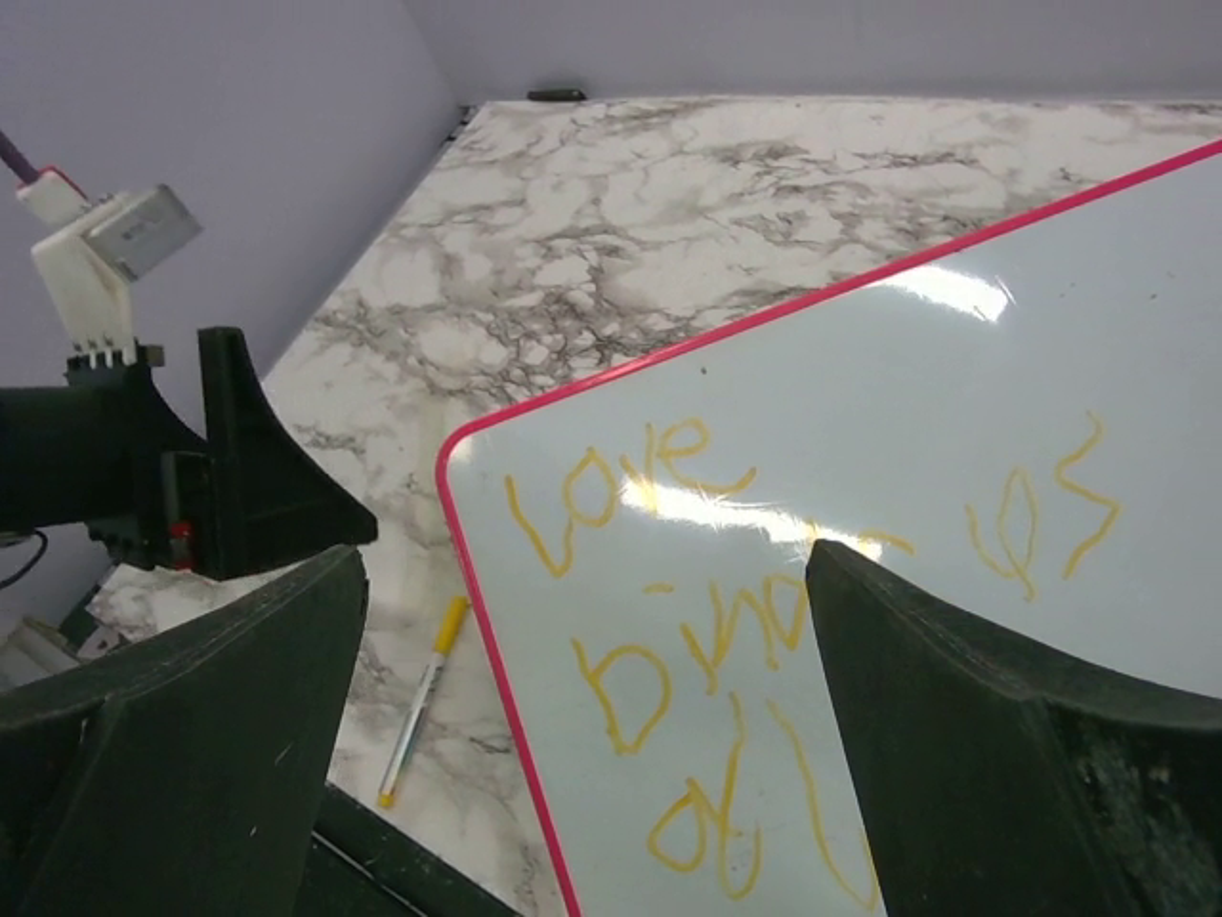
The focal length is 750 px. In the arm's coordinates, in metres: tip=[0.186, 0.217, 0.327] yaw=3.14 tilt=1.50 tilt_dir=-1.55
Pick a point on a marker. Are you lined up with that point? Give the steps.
Marker: at (455, 612)
Going straight down, the gripper lands at: (776, 803)
Offset right in the image ≈ -0.215 m
Offset up in the image ≈ 0.155 m
Image right, in the arm's axes = (cos(yaw), sin(yaw)) = (cos(3.14), sin(3.14)) = (-1.000, 0.002)
Image up, in the arm's axes = (-sin(yaw), cos(yaw)) = (-0.002, -1.000)
Move = offset right * image right + offset up * image up = -0.215 * (-1.000, 0.002) + 0.155 * (-0.002, -1.000) = (0.215, -0.155) m
Goal = tip + move = (0.186, 0.217) + (0.215, -0.155) = (0.401, 0.062) m
Length of the move = sqrt(0.215^2 + (-0.155)^2) = 0.265 m
Lined up (within 0.02 m)? 0.265 >= 0.02, so no
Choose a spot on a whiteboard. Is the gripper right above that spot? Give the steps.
Whiteboard: at (986, 411)
Going straight down, the gripper lands at: (776, 803)
Offset right in the image ≈ 0.125 m
Offset up in the image ≈ 0.143 m
Image right, in the arm's axes = (cos(yaw), sin(yaw)) = (cos(3.14), sin(3.14)) = (-1.000, 0.002)
Image up, in the arm's axes = (-sin(yaw), cos(yaw)) = (-0.002, -1.000)
Move = offset right * image right + offset up * image up = 0.125 * (-1.000, 0.002) + 0.143 * (-0.002, -1.000) = (-0.125, -0.143) m
Goal = tip + move = (0.186, 0.217) + (-0.125, -0.143) = (0.061, 0.074) m
Length of the move = sqrt((-0.125)^2 + (-0.143)^2) = 0.190 m
Lined up (within 0.02 m)? 0.190 >= 0.02, so no
